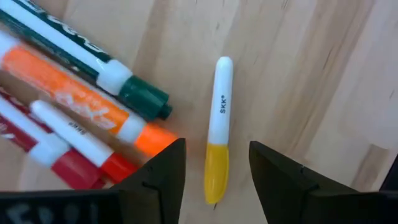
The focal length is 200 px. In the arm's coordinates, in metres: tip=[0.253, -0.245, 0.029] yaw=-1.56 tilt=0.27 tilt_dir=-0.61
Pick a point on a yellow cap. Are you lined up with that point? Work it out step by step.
Yellow cap: at (216, 171)
Spot straight below the gripper: (214, 143)
Gap right in the picture ≈ 0.002 m
Gap up in the picture ≈ -0.018 m
Picture right, in the arm's axes = (cos(yaw), sin(yaw)) = (cos(-1.56), sin(-1.56)) = (0.011, -1.000)
Picture up, in the arm's axes = (-sin(yaw), cos(yaw)) = (1.000, 0.011)
Move = gap right · picture right + gap up · picture up = 0.002 · (0.011, -1.000) + (-0.018) · (1.000, 0.011) = (-0.018, -0.002) m
New position = tip + move = (0.253, -0.245) + (-0.018, -0.002) = (0.235, -0.247) m
Distance to move = √((-0.018)² + (-0.002)²) = 0.018 m
Lined up (within 0.02 m)? 0.018 < 0.02, so yes
